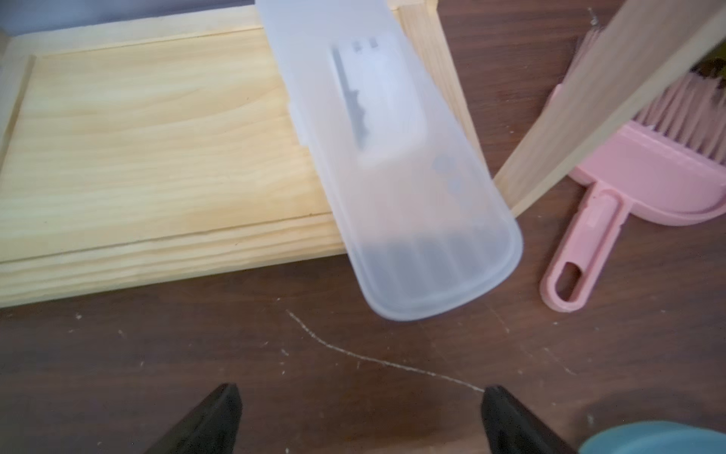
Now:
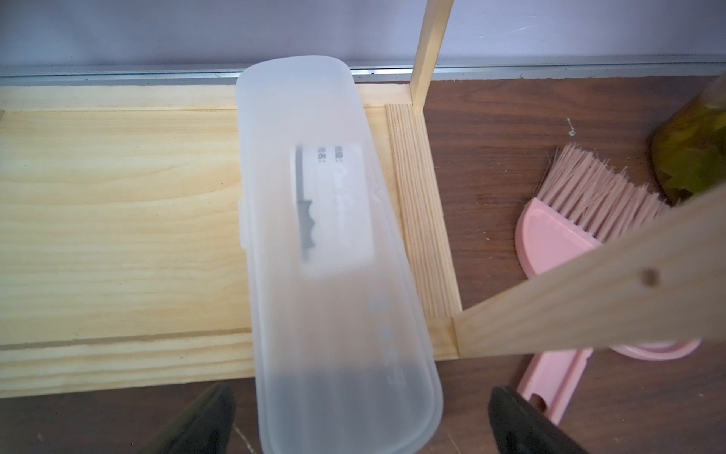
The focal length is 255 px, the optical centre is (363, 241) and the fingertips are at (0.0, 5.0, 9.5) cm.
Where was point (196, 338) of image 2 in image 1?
[247, 228]
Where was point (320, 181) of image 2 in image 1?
[362, 71]
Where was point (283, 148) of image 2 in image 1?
[320, 47]
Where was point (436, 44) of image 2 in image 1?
out of view
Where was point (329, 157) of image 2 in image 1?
[366, 49]
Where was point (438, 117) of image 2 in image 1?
[451, 22]
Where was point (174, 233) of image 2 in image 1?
[211, 146]
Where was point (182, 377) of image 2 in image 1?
[240, 260]
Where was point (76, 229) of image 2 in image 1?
[121, 151]
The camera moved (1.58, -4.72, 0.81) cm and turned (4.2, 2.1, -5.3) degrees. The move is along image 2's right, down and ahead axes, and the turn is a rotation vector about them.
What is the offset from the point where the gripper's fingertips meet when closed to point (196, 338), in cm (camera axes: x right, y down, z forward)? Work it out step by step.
Same point in image 1: (247, 228)
Lens distortion: small, but non-square pixels can throw off triangulation
Depth ≈ 12.5 cm
Right of the camera ≈ -8.2 cm
Down from the camera ≈ 4.4 cm
From the fingertips = (right, down, depth) - fingertips = (-8.2, 4.4, 12.5) - (0.0, 5.0, 9.5) = (-8.2, -0.6, 3.0) cm
Is that point where the fingertips would close? no
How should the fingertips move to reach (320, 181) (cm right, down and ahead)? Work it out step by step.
Same point in image 1: (362, 71)
Lens distortion: small
Corrected for the turn = (362, 71) rotated by (-4.2, -2.1, 5.3) degrees = (367, 97)
Shift in y = 97 - 181 = -84 px
Pixels from centre = 97 - 241 = -144 px
Depth = (focal length · move down - pixels from centre · move ahead) / shift = (255 · (-4.72) - (-144) · 0.81) / (-84) = (-1203.6 - (-116.64)) / (-84) = -1086.96 / (-84) = 12.9 cm
Right of the camera = (x - centre x) · depth / focal length = (320 - 363) · 12.9 / 255 = -2.2 cm
Down from the camera = (y - centre y) · depth / focal length = (181 - 241) · 12.9 / 255 = -3.0 cm
From the fingertips = (right, down, depth) - fingertips = (-2.2, -3.0, 12.9) - (0.0, 5.0, 9.5) = (-2.2, -8.0, 3.4) cm
Is that point where the fingertips would close? no
